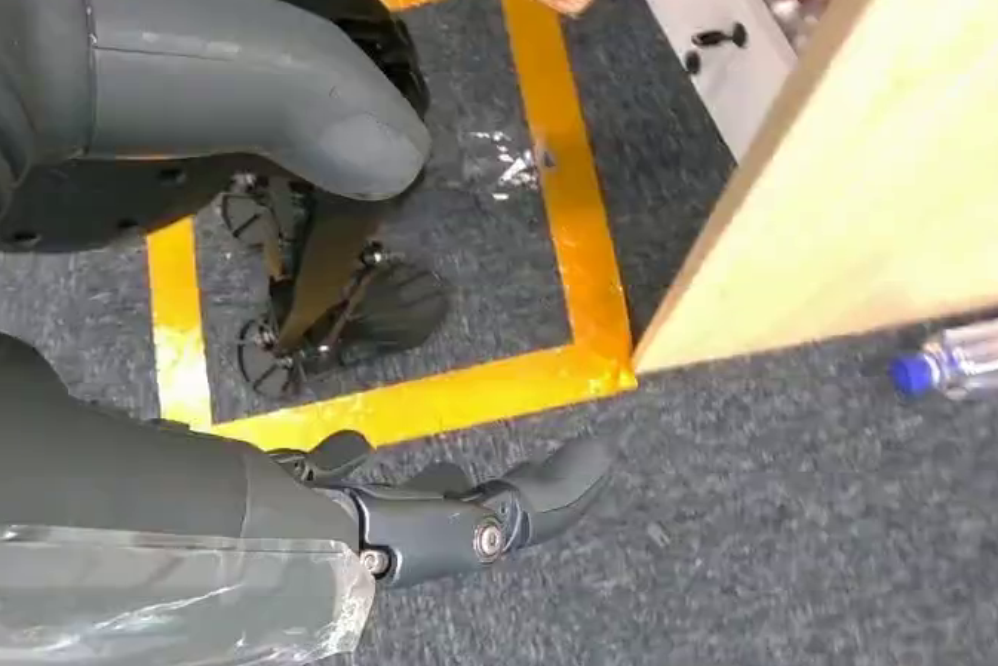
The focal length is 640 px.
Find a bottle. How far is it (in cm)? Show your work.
Location: (979, 358)
Opposite edges: (973, 324), (985, 390)
Apparent size = sqrt((985 - 973)**2 + (390 - 324)**2) = 67 px
Physical size ~ 6.2 cm
Distance = focal length * physical size / apparent size = 640 * 6.2 / 67 = 59.2 cm
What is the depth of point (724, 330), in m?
0.528
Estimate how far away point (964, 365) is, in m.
0.578
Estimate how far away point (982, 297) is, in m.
0.569
